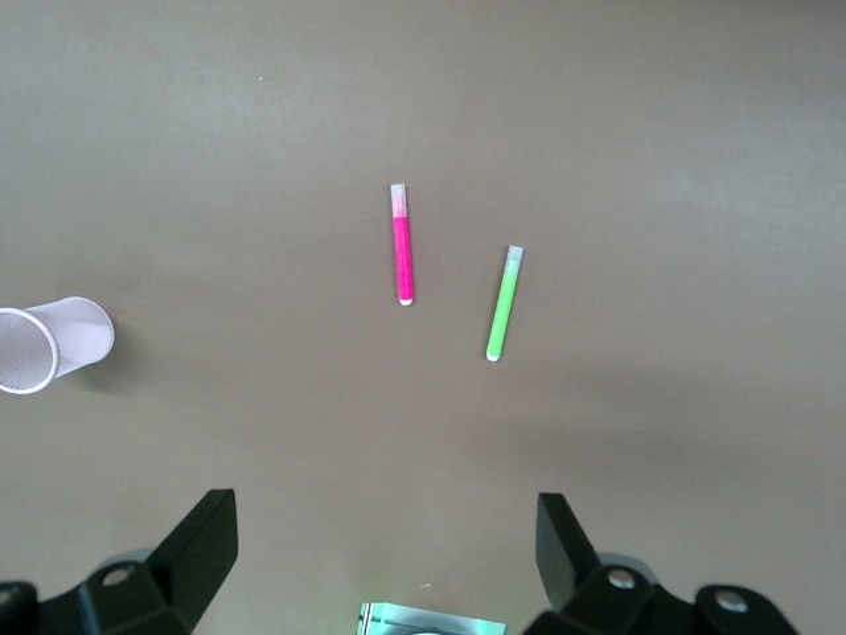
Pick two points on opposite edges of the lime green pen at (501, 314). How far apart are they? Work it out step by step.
Physical span ≈ 12.9 cm
Edge pixels: (491, 360), (516, 247)
Span in pixels = √((516 − 491)² + (360 − 247)²) = 116 px
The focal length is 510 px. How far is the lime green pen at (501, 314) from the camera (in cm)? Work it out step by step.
Distance from the camera = focal length × physical span ÷ span in pixels = 510 × 12.9 ÷ 116 = 56.7 cm
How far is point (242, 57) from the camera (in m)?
0.532
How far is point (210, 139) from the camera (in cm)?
55.1
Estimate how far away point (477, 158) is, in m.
0.543
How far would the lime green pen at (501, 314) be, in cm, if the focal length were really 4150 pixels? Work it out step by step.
Distance from the camera = focal length × physical span ÷ span in pixels = 4150 × 12.9 ÷ 116 = 461.5 cm
